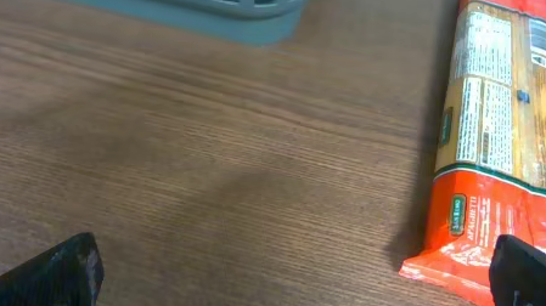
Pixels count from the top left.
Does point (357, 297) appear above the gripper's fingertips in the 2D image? No
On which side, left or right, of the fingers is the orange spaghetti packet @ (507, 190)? Right
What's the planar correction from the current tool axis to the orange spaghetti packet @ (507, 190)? 115 millimeters right, 58 millimeters down
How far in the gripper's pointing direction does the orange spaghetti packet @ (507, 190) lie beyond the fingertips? 106 millimeters
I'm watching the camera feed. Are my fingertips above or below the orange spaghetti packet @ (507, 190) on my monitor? Below
